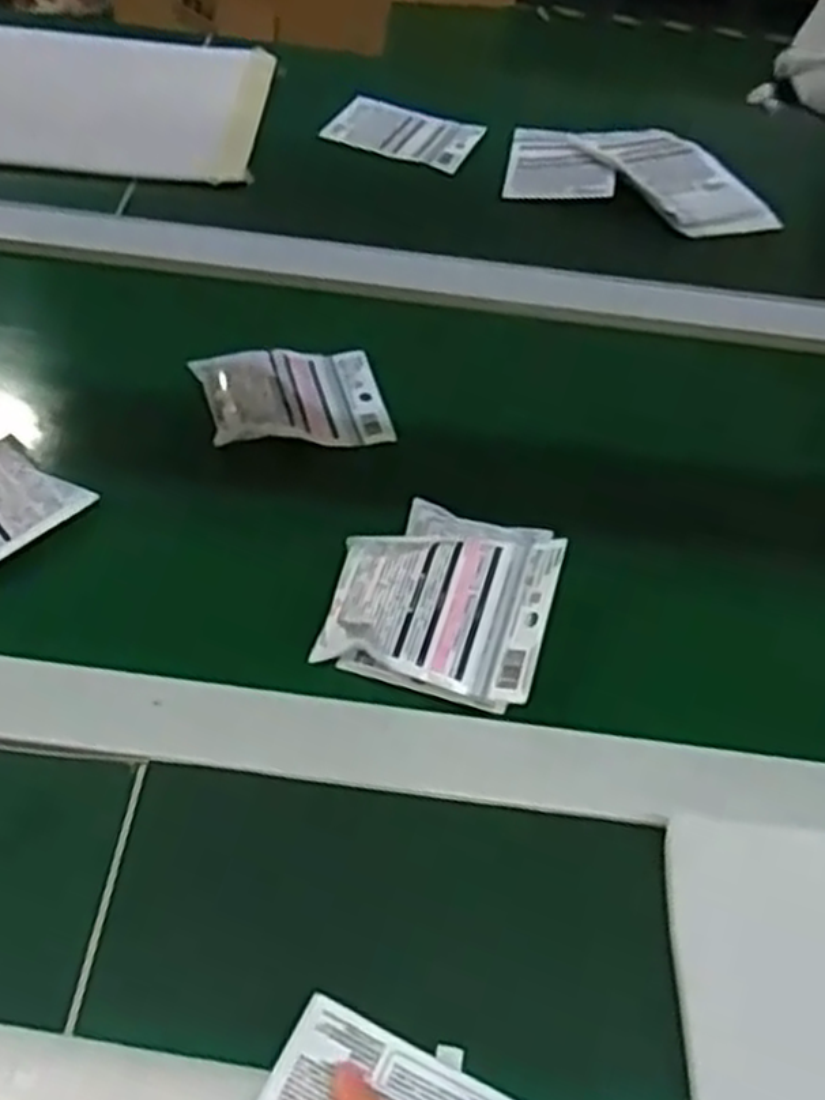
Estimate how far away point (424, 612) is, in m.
0.570
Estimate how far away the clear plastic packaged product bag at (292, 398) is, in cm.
72.6
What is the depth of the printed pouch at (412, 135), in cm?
99.9
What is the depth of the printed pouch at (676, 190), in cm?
95.0
